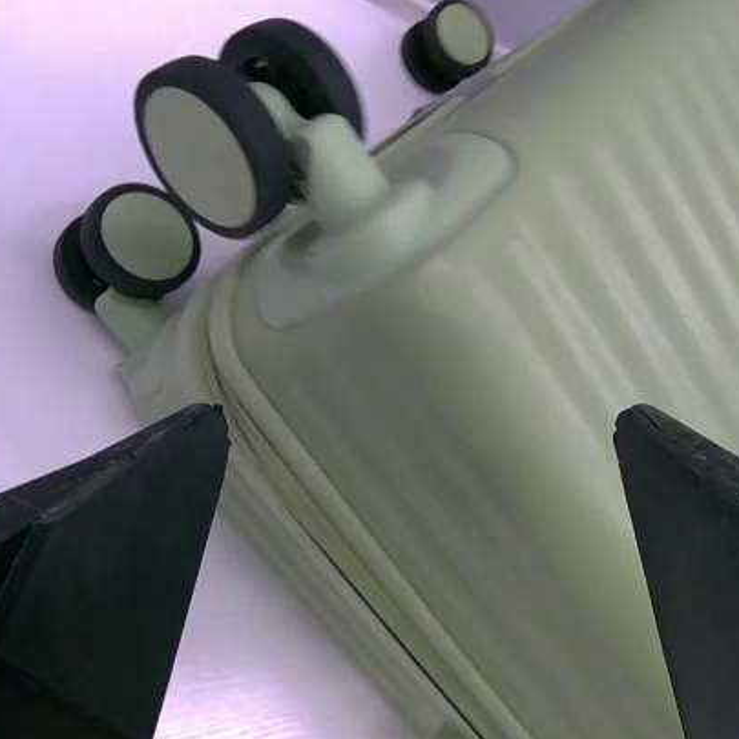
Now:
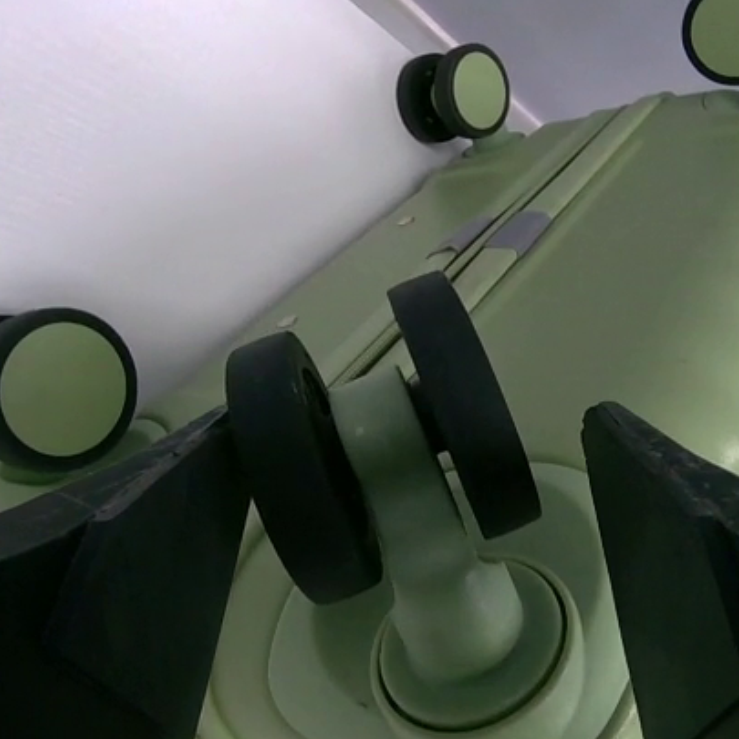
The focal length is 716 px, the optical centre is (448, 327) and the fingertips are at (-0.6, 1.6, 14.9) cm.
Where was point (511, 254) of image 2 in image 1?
[463, 98]
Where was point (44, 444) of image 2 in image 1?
[144, 271]
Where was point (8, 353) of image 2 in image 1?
[102, 212]
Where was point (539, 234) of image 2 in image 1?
[488, 82]
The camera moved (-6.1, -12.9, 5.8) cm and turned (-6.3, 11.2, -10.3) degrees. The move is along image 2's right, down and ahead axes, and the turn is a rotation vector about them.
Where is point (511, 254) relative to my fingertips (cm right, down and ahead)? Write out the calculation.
Match in image 1: (463, 98)
Lens distortion: small
Without the rotation = (463, 98) rotated by (6.3, -11.2, 10.3) degrees = (371, -1)
Shift in y = -1 - 254 = -255 px
Pixels from centre = -1 - 327 = -328 px
Depth = (focal length * move down - pixels from centre * move ahead) / shift = (716 * (-12.9) - (-328) * 5.8) / (-255) = (-9236.4 - (-1902.4)) / (-255) = -7334 / (-255) = 28.8 cm
Right of the camera = (x - centre x) * depth / focal length = (511 - 448) * 28.8 / 716 = 2.5 cm
Down from the camera = (y - centre y) * depth / focal length = (254 - 327) * 28.8 / 716 = -2.9 cm
Offset = (right, down, depth) - fingertips = (2.5, -2.9, 28.8) - (-0.6, 1.6, 14.9) = (3.1, -4.5, 13.9) cm
Between the fingers? no
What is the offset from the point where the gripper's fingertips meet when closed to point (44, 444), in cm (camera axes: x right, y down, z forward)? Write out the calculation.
Match in image 1: (144, 271)
Lens distortion: small
Without the rotation = (144, 271) rotated by (6.3, -11.2, 10.3) degrees = (-21, 105)
Shift in y = 105 - 444 = -339 px
Pixels from centre = 105 - 327 = -222 px
Depth = (focal length * move down - pixels from centre * move ahead) / shift = (716 * (-12.9) - (-222) * 5.8) / (-339) = (-9236.4 - (-1287.6)) / (-339) = -7948.8 / (-339) = 23.4 cm
Right of the camera ≈ -13.3 cm
Down from the camera ≈ 3.9 cm
Offset = (right, down, depth) - fingertips = (-13.3, 3.9, 23.4) - (-0.6, 1.6, 14.9) = (-12.7, 2.3, 8.5) cm
Between the fingers? no
